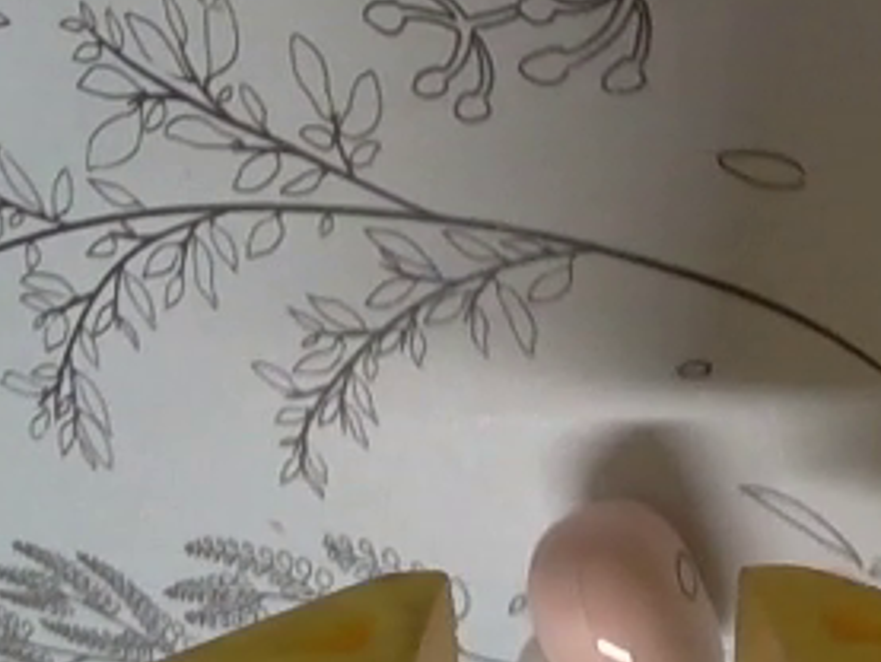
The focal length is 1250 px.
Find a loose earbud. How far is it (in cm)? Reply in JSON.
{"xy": [628, 619], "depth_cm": 10.5}
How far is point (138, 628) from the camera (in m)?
0.143
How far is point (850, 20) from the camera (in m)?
0.093
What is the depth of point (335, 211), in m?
0.114
